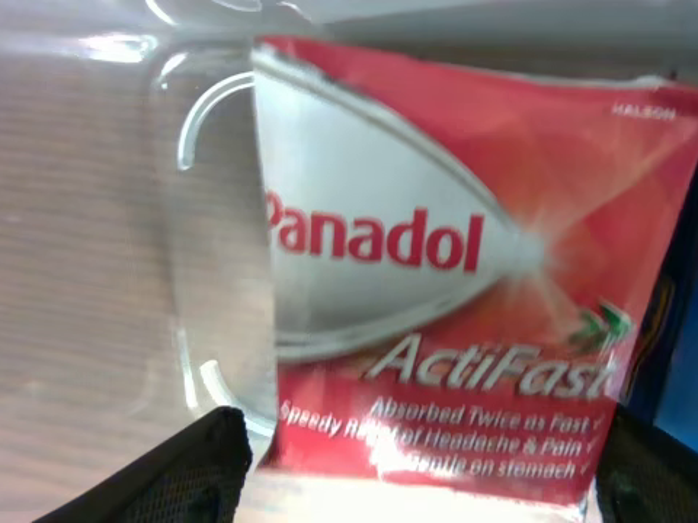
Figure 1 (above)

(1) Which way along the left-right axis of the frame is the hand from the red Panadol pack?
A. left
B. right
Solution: A.
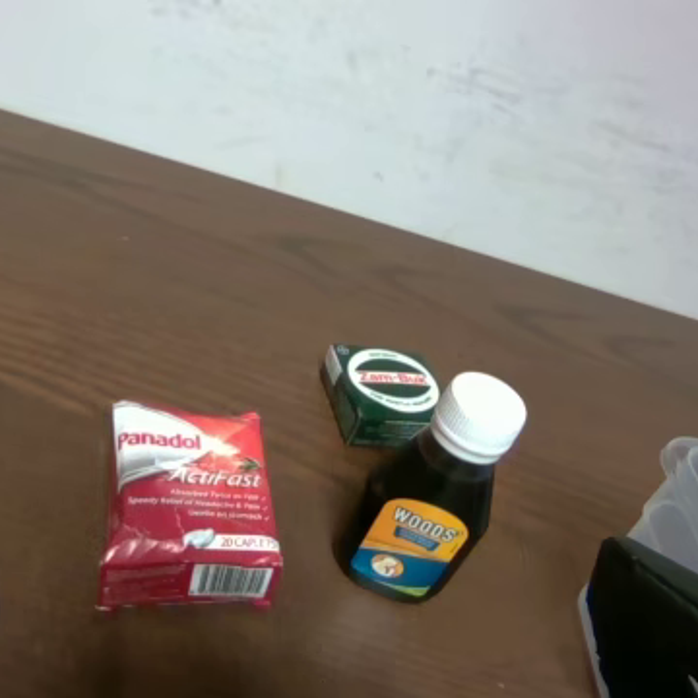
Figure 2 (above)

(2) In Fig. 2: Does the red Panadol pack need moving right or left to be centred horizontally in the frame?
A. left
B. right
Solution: B.
